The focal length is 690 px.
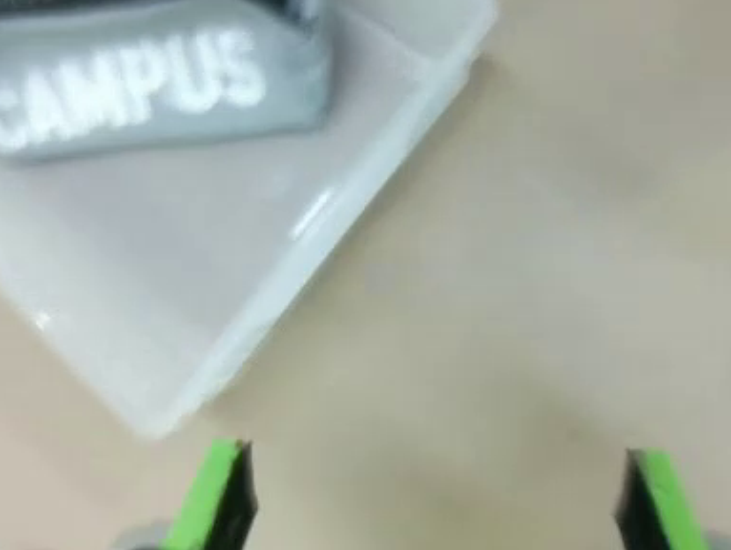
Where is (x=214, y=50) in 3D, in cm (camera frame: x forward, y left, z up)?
(27.2, 6.3, 9.2)

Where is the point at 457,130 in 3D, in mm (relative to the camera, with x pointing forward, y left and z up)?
(318, -43, 68)

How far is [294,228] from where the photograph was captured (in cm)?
32.7

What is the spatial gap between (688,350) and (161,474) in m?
0.263

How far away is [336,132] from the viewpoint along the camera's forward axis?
1.071 ft

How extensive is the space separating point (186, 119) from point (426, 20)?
4.68 inches

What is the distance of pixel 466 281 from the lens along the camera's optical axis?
0.313 metres

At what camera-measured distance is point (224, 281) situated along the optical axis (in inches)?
13.00

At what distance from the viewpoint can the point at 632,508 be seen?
13.8 cm

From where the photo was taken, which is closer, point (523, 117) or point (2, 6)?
point (2, 6)

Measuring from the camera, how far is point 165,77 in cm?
28.7

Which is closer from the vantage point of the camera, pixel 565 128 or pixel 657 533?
pixel 657 533

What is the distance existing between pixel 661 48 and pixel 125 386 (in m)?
0.319

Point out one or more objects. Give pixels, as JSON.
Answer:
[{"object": "basket", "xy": [338, 205]}]

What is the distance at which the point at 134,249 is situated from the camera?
337 millimetres

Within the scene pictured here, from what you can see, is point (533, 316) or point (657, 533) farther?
point (533, 316)

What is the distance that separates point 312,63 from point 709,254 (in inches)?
7.89

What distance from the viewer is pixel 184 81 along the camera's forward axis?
28.8 cm
